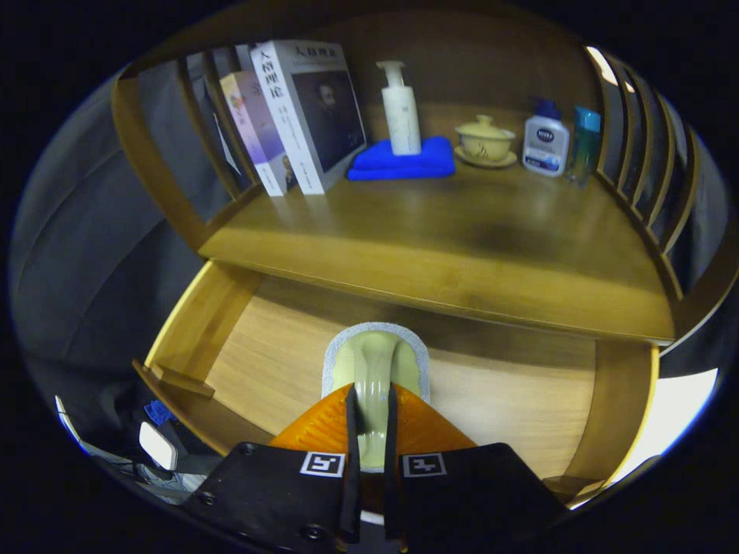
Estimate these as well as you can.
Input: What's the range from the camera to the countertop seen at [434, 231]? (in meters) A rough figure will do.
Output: 0.22 m
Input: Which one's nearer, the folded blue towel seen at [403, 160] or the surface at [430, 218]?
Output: The surface at [430, 218]
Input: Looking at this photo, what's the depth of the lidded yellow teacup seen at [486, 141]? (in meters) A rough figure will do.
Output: 0.25 m
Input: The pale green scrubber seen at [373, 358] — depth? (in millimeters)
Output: 134 mm
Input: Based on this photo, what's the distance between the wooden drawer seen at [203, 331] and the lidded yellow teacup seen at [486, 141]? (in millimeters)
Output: 468 mm
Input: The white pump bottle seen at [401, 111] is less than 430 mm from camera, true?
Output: Yep
